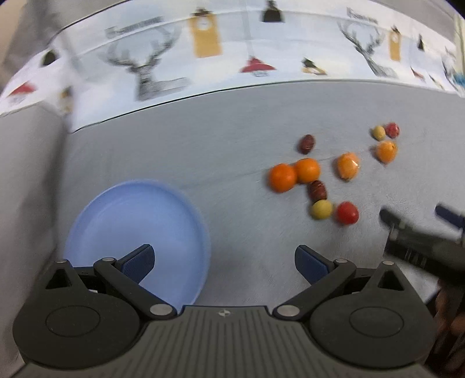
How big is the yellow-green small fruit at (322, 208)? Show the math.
Real size ≈ 2.4 cm
Edge pixels: (322, 199), (322, 219)
Apparent size = 219 - 199 = 20 px
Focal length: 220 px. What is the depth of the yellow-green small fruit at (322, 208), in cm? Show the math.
Depth = focal length × real size / apparent size = 220 × 2.4 / 20 = 26.4 cm
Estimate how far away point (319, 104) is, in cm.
36.2
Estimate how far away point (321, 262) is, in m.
0.10
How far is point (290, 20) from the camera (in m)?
0.38
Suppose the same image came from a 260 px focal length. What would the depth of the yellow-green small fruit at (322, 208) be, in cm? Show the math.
Depth = focal length × real size / apparent size = 260 × 2.4 / 20 = 31.2 cm
